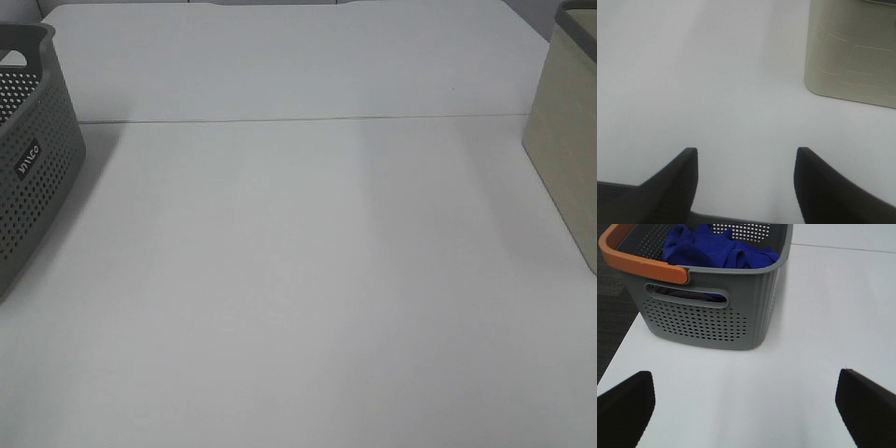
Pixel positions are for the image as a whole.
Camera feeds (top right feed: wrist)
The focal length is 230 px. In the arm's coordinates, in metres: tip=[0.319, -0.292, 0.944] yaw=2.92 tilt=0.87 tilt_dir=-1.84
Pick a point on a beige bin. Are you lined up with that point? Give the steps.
Beige bin: pixel (852, 51)
Going straight down, the gripper lands at: (734, 206)
Gap right in the image ≈ 0.149 m
Gap up in the image ≈ 0.178 m
Image right, in the arm's axes = (cos(yaw), sin(yaw)) = (cos(2.92), sin(2.92)) = (-0.976, 0.220)
Image up, in the arm's axes = (-sin(yaw), cos(yaw)) = (-0.220, -0.976)
Move = gap right · image right + gap up · image up = 0.149 · (-0.976, 0.220) + 0.178 · (-0.220, -0.976) = (-0.185, -0.141) m
Goal = tip + move = (0.319, -0.292) + (-0.185, -0.141) = (0.134, -0.433) m
Length of the move = √((-0.185)² + (-0.141)²) = 0.233 m
Lined up (within 0.02 m)? 0.233 ≥ 0.02, so no
